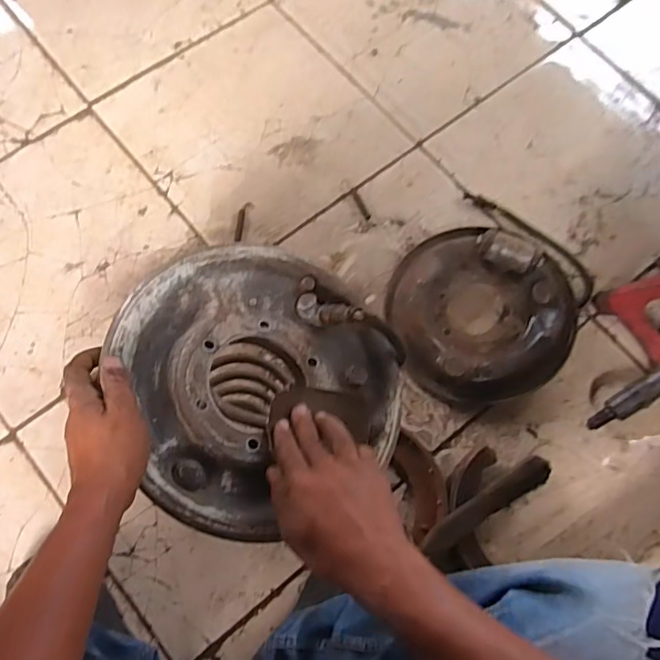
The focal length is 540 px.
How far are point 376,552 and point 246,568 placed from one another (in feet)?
1.298

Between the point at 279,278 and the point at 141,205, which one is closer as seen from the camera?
the point at 279,278

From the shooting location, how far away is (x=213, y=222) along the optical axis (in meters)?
0.883

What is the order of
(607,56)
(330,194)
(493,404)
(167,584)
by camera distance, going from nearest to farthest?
(167,584), (493,404), (330,194), (607,56)

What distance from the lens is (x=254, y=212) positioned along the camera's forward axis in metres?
0.899

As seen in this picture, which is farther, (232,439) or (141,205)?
(141,205)

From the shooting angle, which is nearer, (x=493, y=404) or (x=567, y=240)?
(x=493, y=404)

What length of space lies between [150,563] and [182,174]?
62.3cm

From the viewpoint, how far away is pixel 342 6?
108.2cm

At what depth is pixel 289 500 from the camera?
40.4cm

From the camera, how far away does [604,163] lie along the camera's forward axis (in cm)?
103.2

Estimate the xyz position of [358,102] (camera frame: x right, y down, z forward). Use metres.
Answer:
(0.042, -0.396, 1.013)

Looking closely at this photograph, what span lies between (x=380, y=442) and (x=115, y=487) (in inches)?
9.51

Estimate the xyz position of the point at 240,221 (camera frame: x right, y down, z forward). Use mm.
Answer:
(-149, -174, 890)

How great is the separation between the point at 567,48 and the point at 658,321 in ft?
1.766

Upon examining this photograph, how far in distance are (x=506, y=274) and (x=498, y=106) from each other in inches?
14.19

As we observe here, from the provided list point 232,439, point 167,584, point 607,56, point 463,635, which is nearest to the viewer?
point 463,635

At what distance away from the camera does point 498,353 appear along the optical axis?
0.838 metres

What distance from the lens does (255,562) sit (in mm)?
701

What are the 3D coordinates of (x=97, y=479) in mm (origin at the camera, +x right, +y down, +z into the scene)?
(-169, 109, 365)

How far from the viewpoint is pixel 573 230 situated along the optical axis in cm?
98.0

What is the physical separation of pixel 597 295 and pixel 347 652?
0.684 metres

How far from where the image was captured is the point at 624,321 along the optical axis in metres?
0.911
